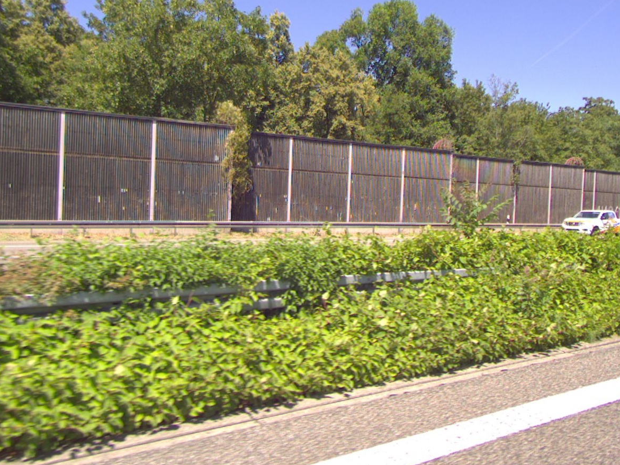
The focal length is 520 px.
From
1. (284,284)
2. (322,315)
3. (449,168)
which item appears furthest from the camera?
(449,168)

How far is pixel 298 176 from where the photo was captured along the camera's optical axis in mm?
30089

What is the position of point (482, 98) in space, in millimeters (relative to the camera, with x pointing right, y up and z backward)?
(17890, 13390, -54331)

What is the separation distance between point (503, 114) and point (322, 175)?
63.9 feet

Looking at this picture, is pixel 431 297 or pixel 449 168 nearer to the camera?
pixel 431 297

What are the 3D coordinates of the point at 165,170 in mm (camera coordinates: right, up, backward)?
(-6940, 2866, -24760)

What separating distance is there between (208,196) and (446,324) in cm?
2171

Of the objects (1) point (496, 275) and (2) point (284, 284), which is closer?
(2) point (284, 284)

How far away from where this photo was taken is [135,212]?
2428 centimetres

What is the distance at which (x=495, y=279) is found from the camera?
7.10m

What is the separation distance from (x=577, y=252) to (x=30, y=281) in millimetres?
8053

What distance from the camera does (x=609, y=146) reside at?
5968cm

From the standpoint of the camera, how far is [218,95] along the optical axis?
3248 centimetres

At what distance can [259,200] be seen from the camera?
95.3ft

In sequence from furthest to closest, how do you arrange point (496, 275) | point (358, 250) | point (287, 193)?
1. point (287, 193)
2. point (496, 275)
3. point (358, 250)

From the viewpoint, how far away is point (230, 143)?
2597cm

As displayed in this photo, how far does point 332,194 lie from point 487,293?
82.4ft

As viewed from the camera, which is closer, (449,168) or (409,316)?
(409,316)

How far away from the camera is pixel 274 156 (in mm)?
29307

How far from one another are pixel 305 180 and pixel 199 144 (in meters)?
7.28

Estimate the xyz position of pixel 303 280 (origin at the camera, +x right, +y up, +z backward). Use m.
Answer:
(-0.08, -0.50, -5.61)

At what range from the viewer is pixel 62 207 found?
22778 millimetres

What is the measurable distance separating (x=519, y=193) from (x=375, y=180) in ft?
49.4
